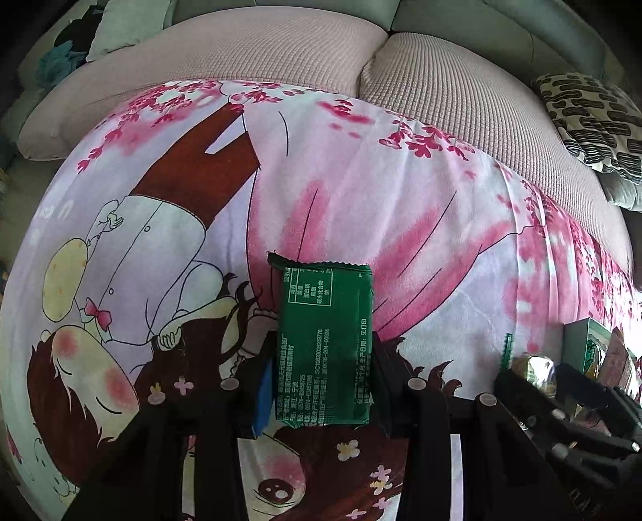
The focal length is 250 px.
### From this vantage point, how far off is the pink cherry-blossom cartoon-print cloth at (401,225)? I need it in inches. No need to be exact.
The pink cherry-blossom cartoon-print cloth at (401,225) sits about 6 in away.

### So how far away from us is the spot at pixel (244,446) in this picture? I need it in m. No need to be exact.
I'd say 0.10 m.

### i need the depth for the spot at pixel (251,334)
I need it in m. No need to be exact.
Estimated at 0.12 m.

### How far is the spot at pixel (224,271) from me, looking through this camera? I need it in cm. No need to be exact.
Estimated at 12 cm.

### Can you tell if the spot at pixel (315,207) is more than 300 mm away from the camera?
nope

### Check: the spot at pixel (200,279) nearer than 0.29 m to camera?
yep

